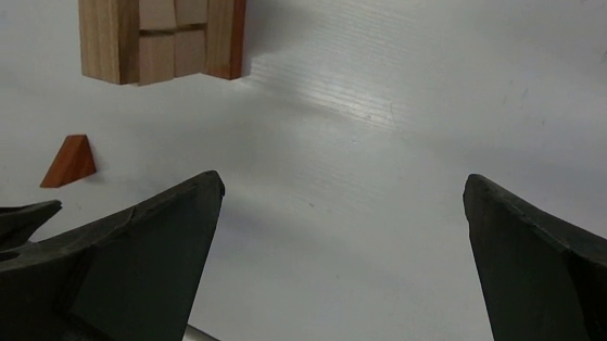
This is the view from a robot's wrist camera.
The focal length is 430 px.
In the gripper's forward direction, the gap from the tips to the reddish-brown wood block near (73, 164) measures six inches.
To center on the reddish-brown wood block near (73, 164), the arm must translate left.
